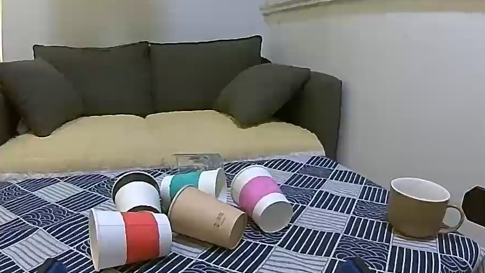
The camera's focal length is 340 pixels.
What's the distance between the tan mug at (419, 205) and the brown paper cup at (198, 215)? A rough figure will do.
Around 31 centimeters.
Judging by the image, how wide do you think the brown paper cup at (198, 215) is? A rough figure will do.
Around 6 centimeters.
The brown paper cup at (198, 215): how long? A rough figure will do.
Around 10 centimeters.
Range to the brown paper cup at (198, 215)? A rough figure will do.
Around 42 centimeters.
